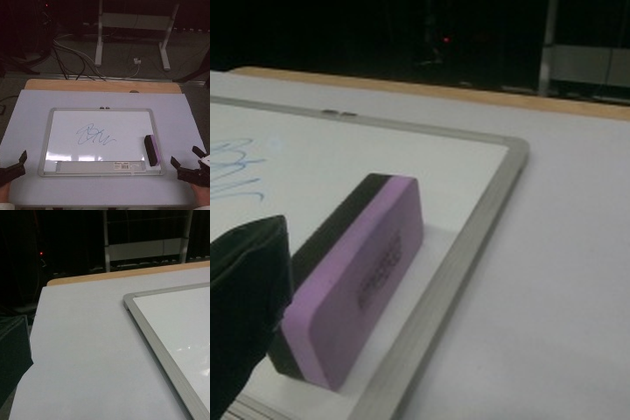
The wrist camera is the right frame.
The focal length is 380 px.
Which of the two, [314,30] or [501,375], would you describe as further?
[314,30]

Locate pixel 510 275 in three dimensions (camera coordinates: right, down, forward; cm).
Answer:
(5.6, 4.0, 23.2)

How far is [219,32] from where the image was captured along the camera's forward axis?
50.60 inches

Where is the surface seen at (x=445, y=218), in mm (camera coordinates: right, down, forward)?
(18, 6, 271)

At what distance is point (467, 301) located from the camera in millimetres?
218

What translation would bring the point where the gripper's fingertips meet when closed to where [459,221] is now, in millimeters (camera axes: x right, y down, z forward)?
(14, 2, 156)

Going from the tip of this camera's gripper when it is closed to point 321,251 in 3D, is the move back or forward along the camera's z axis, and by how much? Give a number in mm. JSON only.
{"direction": "forward", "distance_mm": 57}

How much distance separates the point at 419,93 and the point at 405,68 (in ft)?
4.64

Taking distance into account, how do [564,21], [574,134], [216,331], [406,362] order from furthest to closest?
[564,21], [574,134], [406,362], [216,331]

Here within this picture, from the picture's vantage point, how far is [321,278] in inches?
6.12

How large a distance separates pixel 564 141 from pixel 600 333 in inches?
8.88

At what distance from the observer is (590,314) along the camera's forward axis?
205 mm

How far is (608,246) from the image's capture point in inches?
9.70

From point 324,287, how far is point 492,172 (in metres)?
0.20

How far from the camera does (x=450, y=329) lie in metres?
0.20

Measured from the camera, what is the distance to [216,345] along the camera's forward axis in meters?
0.06

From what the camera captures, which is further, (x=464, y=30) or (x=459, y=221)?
(x=464, y=30)

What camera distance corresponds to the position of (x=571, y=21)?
1.59 metres

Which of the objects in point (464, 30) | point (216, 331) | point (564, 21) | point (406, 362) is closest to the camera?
point (216, 331)

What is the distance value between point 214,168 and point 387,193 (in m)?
0.22

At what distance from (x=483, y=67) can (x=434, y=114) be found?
1.73 m

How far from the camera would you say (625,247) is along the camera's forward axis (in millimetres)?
244

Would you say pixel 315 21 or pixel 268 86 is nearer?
pixel 268 86

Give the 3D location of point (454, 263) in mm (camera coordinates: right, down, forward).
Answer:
(21, 32, 230)

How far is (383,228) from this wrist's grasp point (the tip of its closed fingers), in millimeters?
85

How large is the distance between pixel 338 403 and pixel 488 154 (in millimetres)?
239

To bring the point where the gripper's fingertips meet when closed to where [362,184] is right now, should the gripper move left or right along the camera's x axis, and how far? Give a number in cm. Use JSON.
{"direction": "left", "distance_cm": 4.5}
